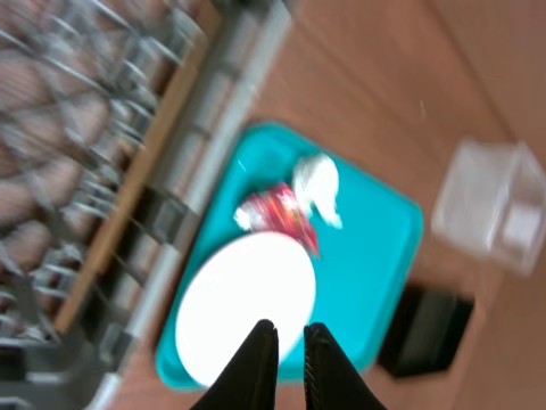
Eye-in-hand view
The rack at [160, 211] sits 277 mm from the camera.
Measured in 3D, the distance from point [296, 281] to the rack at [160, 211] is 244 mm.
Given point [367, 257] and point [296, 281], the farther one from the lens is point [367, 257].
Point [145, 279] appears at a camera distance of 261 mm.
